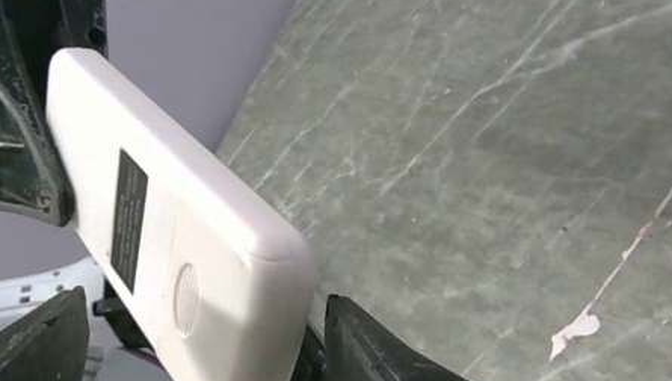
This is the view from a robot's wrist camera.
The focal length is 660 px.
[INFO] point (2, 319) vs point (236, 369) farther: Point (2, 319)
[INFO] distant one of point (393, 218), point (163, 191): Point (393, 218)
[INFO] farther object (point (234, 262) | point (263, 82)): Point (263, 82)
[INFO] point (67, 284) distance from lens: 48.1 centimeters
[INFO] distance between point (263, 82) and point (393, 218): 31.0 centimeters
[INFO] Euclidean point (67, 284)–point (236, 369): 38.5 centimeters
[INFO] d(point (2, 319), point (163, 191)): 39.0 centimeters
